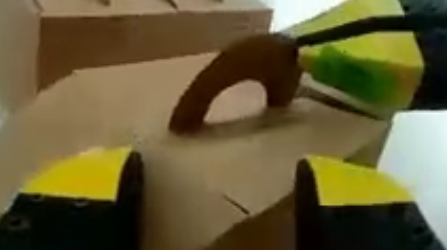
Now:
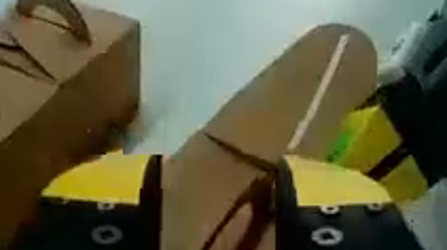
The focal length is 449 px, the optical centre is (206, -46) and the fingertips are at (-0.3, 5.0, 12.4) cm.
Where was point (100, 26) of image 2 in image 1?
out of view
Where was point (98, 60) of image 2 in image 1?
[222, 13]
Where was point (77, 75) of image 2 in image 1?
[197, 12]
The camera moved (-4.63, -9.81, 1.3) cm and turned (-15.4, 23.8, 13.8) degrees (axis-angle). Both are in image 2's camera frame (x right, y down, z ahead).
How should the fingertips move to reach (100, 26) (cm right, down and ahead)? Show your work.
Match in image 1: out of view, so can't triangulate
Estimated depth ~ 31.4 cm
Right of the camera ~ -7.6 cm
Down from the camera ~ 5.2 cm
Offset = (right, down, depth) - fingertips = (-7.6, 5.2, 31.4) - (-0.3, 5.0, 12.4) = (-7.3, 0.2, 19.0) cm
Between the fingers? no
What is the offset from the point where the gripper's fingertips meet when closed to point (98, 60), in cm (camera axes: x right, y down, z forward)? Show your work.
Match in image 1: (222, 13)
Lens distortion: small
Without the rotation = (222, 13) rotated by (15.4, -23.8, -13.8) degrees = (27, -91)
Parallax in y = -91 - 60 = -151 px
Pixels from centre = -91 - (-46) = -45 px
Depth = (focal length * move down - pixels from centre * move ahead) / parallax = (449 * (-9.81) - (-45) * 1.3) / (-151) = (-4404.69 - (-58.5)) / (-151) = -4346.19 / (-151) = 28.8 cm
Right of the camera ~ -7.2 cm
Down from the camera ~ 7.0 cm
Offset = (right, down, depth) - fingertips = (-7.2, 7.0, 28.8) - (-0.3, 5.0, 12.4) = (-6.9, 2.0, 16.4) cm
Between the fingers? no
